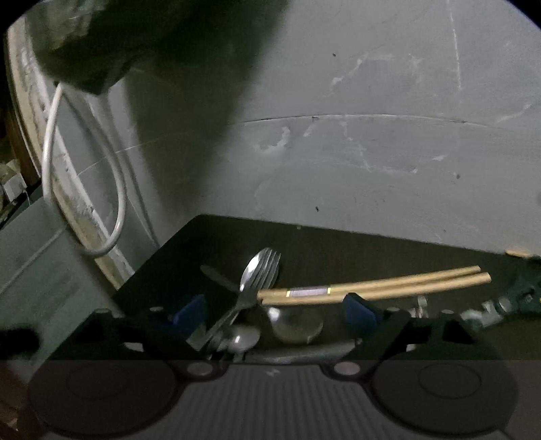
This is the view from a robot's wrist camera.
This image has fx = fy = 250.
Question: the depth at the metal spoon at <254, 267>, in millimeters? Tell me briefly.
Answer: 260mm from the camera.

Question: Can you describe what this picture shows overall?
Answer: A dark surface in front of a grey, marbled wall holds a loose scatter of metal utensils and a pair of light wooden sticks. Dark gripper fingers reach in along the bottom of the picture. At the left there is a large grey object with a pale curved loop above it.

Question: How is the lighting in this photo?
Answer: The lighting is dim, with the tabletop and gripper very dark and the wall behind them brighter.

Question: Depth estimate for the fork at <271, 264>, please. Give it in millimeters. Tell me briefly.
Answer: The depth is 252mm.

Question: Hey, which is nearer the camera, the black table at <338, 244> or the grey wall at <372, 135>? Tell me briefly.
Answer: The grey wall is closest.

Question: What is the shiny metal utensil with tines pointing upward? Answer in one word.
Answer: Fork

